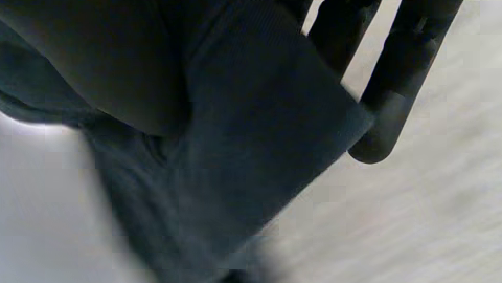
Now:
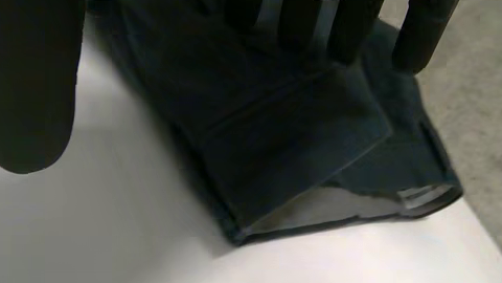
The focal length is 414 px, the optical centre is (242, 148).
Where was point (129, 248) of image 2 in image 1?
out of view
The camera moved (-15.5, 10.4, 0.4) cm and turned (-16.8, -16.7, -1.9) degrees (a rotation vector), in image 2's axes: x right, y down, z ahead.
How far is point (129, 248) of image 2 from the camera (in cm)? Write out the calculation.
Match in image 1: out of view, so can't triangulate
Estimated depth ≈ 17.2 cm
